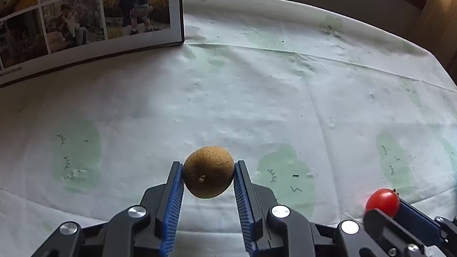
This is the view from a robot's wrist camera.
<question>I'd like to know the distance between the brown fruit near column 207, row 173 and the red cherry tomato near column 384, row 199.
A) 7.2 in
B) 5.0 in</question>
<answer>B)</answer>
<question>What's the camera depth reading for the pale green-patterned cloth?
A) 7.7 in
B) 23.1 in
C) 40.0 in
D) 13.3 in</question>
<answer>A)</answer>
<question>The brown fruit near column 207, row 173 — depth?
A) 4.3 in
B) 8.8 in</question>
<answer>A)</answer>
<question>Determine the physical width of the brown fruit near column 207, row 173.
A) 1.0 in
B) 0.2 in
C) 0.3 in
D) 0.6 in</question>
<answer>A)</answer>
